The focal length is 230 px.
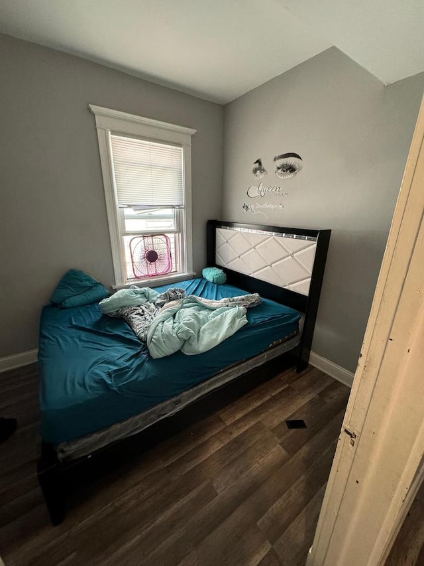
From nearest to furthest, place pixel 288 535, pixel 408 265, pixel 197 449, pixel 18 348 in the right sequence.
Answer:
pixel 408 265 → pixel 288 535 → pixel 197 449 → pixel 18 348

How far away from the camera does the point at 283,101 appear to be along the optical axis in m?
2.22

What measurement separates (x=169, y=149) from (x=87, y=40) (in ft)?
3.38

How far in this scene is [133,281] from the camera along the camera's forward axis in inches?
108

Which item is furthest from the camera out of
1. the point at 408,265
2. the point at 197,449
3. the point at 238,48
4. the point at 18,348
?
the point at 18,348

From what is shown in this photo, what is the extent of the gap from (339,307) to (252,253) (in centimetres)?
102

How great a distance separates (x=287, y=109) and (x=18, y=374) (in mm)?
3595

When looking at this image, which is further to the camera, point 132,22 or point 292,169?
point 292,169

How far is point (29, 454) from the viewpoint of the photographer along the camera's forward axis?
1.45 metres

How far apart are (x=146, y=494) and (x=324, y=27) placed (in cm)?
277

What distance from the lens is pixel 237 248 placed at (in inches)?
108

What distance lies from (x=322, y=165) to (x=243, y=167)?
1001 millimetres

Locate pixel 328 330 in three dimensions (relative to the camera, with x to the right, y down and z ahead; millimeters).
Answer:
(1138, 460, 2219)

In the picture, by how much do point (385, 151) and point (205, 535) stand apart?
2630 millimetres

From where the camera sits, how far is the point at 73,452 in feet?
3.78

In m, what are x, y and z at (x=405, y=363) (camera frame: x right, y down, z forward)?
(0.46, 0.19, 0.54)

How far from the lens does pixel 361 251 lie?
6.20 feet

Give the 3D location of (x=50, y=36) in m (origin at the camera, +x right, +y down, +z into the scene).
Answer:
(-1.25, -1.90, 1.75)

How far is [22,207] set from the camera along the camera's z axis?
2014 millimetres

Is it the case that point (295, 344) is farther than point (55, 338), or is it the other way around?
point (295, 344)

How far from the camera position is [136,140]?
2389 mm

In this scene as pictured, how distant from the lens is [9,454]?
4.73ft
